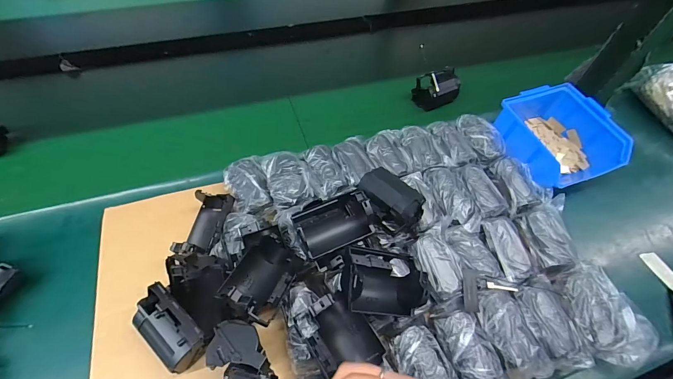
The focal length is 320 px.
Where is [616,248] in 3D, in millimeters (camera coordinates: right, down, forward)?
(347, 73, 396)

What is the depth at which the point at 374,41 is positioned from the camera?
1120mm

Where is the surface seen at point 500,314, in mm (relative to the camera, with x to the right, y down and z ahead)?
(152, 116, 296)

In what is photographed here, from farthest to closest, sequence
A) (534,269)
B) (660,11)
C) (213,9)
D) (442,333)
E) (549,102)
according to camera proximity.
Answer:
(213,9) → (549,102) → (660,11) → (534,269) → (442,333)

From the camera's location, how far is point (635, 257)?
392mm

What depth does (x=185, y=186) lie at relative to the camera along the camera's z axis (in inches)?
15.74

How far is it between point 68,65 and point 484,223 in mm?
686

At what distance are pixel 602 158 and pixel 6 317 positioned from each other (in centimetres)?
70.8

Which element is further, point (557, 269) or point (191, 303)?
point (557, 269)

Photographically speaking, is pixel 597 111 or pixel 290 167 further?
pixel 597 111

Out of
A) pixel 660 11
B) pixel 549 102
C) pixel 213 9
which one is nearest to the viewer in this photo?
pixel 660 11

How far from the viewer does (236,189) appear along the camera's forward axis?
357 millimetres

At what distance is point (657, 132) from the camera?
490 mm

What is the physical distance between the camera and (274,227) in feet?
1.051

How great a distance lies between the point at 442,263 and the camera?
0.323 metres

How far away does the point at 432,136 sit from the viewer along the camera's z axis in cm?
41.6

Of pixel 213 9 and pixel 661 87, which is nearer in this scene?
pixel 661 87

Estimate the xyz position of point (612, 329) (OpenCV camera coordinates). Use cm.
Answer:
(25.8, 13.0, 29.9)

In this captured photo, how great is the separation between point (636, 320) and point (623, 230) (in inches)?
6.14

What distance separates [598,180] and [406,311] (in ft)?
1.160

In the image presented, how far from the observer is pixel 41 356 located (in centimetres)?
29.8

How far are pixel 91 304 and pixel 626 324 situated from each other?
52.2 cm

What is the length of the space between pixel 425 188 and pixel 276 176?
0.567ft
